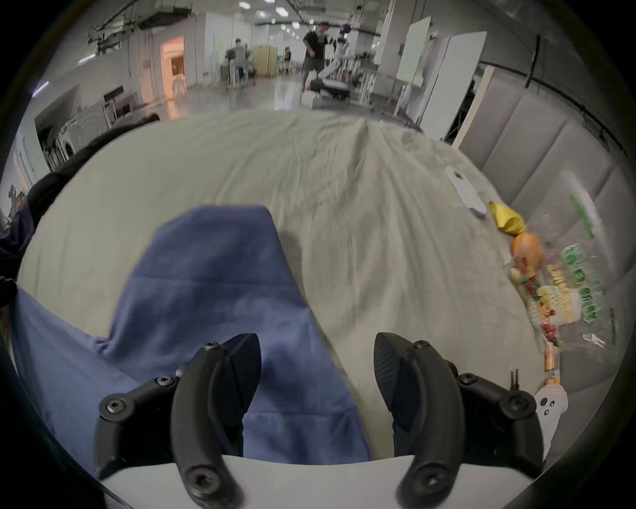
between the surface at (296, 161) and the surface at (451, 259) which is further from camera
(1) the surface at (296, 161) (2) the surface at (451, 259)
(1)
Could you check which is nearer to the camera, the surface at (310, 333) or the surface at (431, 366)?
(1) the surface at (310, 333) (2) the surface at (431, 366)
(2)
The surface at (344, 173) vs the surface at (292, 356), which is nearer the lens?
(1) the surface at (344, 173) (2) the surface at (292, 356)
(2)
the depth at the surface at (361, 182)?
(1) 0.135 m (2) 0.249 m
(2)
Distance of the surface at (310, 333) relative to the surface at (292, 356)?
(1) 0.040 m (2) 0.021 m
(2)
